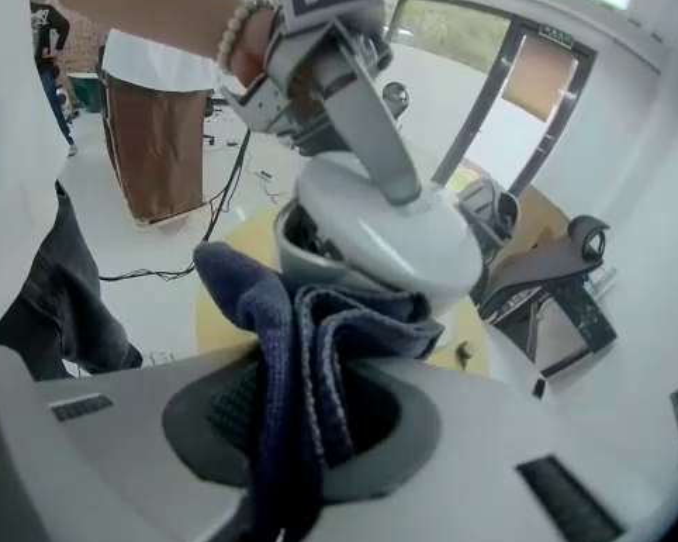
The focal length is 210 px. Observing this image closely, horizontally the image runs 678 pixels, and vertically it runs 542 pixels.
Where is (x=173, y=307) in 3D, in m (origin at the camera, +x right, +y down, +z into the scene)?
(-0.752, 0.203, 0.814)

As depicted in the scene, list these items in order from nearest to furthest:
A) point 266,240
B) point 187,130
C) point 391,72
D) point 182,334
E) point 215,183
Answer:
point 266,240 → point 187,130 → point 182,334 → point 215,183 → point 391,72

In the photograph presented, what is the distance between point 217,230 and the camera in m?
1.16

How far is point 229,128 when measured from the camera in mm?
2108

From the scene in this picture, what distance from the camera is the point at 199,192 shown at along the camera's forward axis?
0.93 metres

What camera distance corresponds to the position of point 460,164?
2222 mm

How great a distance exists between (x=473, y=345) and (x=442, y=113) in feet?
9.15

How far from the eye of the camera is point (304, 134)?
0.15 metres

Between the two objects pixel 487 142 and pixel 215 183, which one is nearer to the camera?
pixel 215 183

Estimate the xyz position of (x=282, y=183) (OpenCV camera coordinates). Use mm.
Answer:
(-504, -782, 1743)

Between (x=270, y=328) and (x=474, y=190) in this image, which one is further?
(x=474, y=190)

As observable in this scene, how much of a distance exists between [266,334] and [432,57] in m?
3.31

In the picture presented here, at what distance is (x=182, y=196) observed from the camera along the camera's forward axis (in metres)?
0.84

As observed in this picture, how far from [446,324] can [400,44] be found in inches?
136.28

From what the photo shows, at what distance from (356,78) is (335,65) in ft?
0.05

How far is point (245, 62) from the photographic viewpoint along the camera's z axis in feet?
0.33

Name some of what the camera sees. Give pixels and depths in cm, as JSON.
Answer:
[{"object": "dark blue knitted cloth", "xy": [272, 296], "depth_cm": 9.5}]

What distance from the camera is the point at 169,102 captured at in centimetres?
47.5
